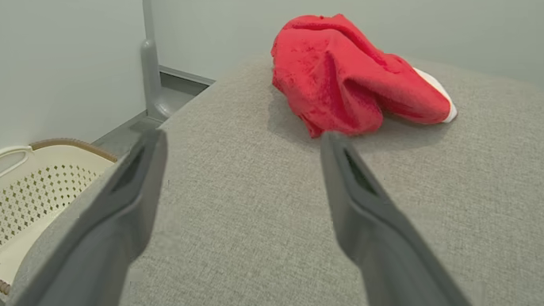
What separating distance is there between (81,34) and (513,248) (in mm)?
672

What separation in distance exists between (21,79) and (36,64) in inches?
1.36

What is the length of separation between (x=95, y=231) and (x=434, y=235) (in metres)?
0.249

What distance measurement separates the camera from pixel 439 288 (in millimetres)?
67

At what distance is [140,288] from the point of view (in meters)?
0.230

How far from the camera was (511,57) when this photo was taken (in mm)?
756

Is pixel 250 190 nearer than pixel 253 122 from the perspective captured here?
Yes

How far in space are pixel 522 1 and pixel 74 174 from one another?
85.8 centimetres

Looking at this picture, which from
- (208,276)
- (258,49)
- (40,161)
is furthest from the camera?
(258,49)

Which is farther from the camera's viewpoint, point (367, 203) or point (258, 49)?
point (258, 49)

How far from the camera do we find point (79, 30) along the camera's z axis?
0.632 metres

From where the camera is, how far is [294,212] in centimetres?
28.0

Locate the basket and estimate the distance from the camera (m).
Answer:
(18, 207), 0.641 m

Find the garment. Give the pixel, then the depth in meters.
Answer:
(351,77), 0.288 meters

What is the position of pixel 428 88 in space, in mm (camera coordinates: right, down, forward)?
(134, -56, 342)

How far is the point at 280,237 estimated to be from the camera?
0.866 feet

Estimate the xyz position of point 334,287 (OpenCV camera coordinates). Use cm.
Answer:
(3.7, 8.0, 24.1)

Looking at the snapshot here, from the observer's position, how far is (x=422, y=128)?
367mm

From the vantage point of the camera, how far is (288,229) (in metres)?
0.269
